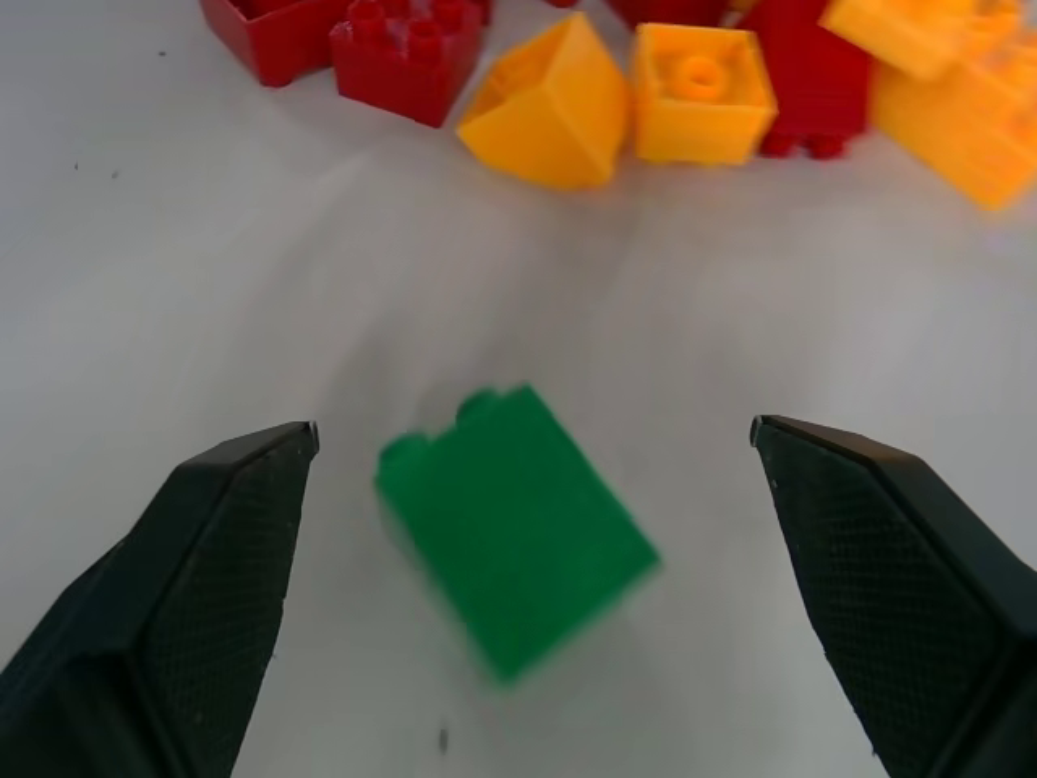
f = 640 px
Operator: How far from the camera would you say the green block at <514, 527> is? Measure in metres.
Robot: 0.103
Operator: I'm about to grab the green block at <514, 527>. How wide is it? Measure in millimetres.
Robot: 31
